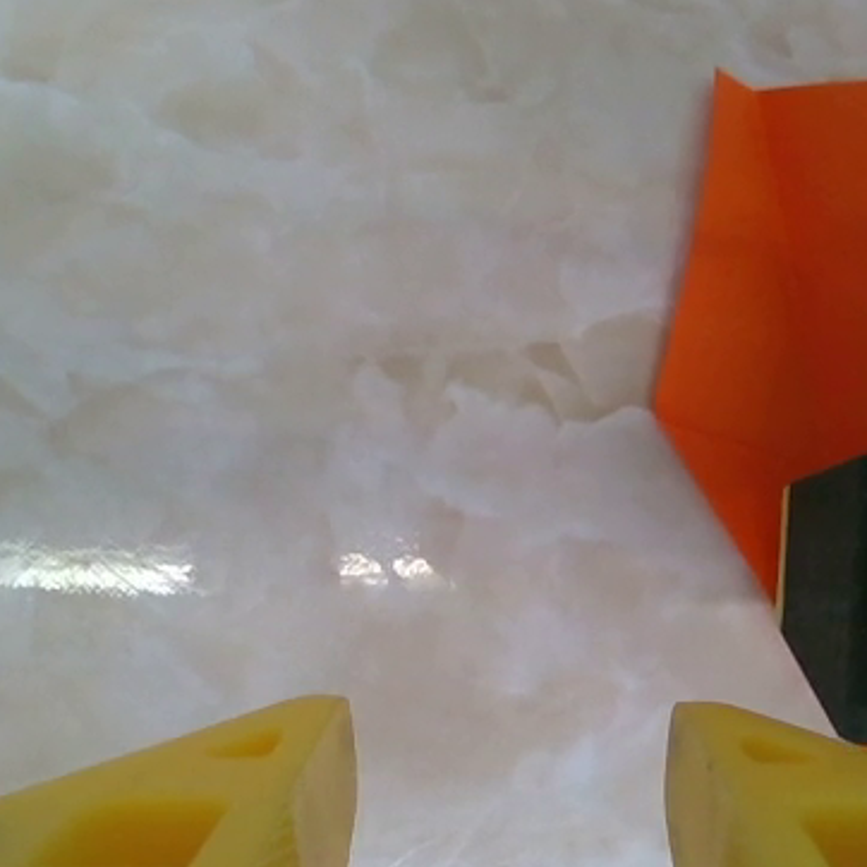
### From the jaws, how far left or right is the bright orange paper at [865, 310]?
right 9.1cm

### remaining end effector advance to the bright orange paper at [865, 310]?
16.0cm

